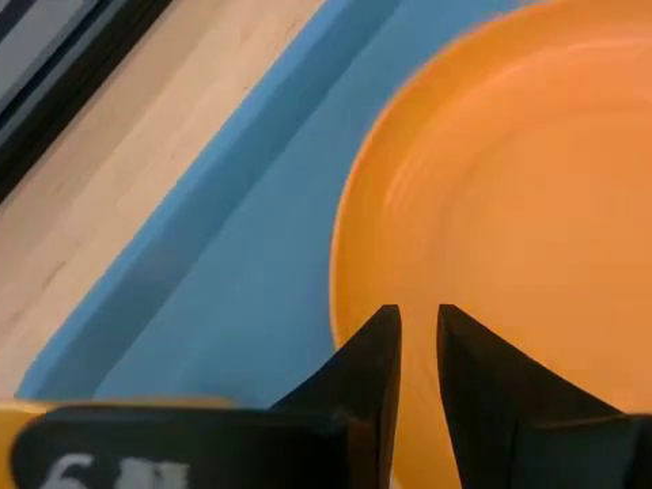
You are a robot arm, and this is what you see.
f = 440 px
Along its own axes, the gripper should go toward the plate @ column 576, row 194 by 83 mm right and 9 mm up.
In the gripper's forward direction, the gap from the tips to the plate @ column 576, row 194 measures 105 mm.
